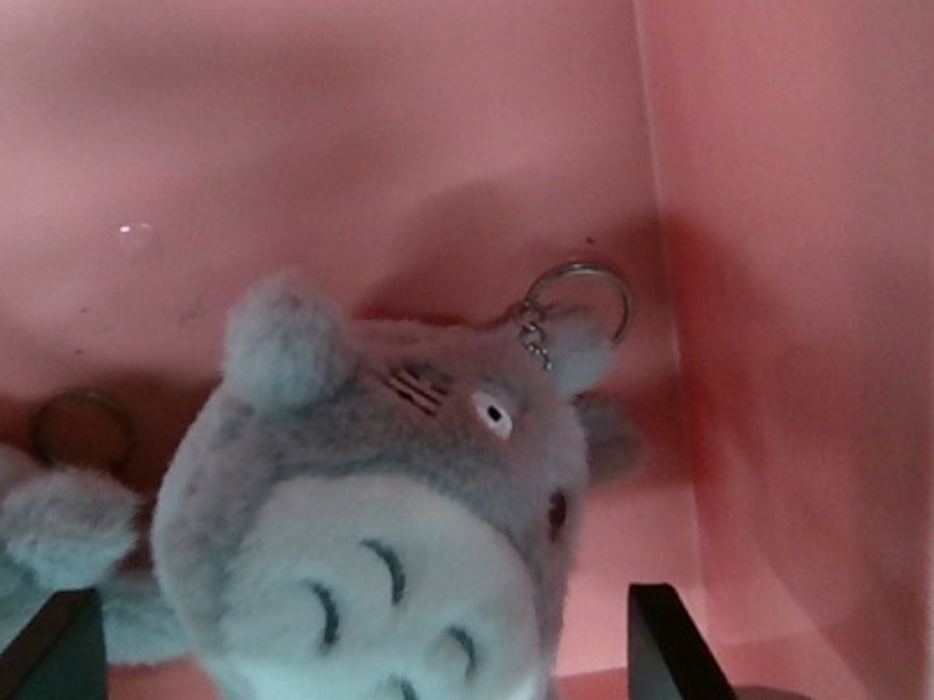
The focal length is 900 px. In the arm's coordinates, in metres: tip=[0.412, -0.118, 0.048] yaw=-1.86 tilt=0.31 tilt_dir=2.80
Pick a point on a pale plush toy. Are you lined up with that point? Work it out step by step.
Pale plush toy: at (369, 506)
Spot straight below the gripper: (365, 603)
Gap right in the image ≈ 0.001 m
Gap up in the image ≈ 0.027 m
Image right, in the arm's axes = (cos(yaw), sin(yaw)) = (cos(-1.86), sin(-1.86)) = (-0.285, -0.958)
Image up, in the arm's axes = (-sin(yaw), cos(yaw)) = (0.958, -0.285)
Move = gap right * image right + gap up * image up = 0.001 * (-0.285, -0.958) + 0.027 * (0.958, -0.285) = (0.026, -0.009) m
Target = tip + move = (0.412, -0.118) + (0.026, -0.009) = (0.438, -0.127) m
Distance to move = sqrt(0.026^2 + (-0.009)^2) = 0.028 m
Lined up (within 0.02 m)? 0.028 >= 0.02, so no
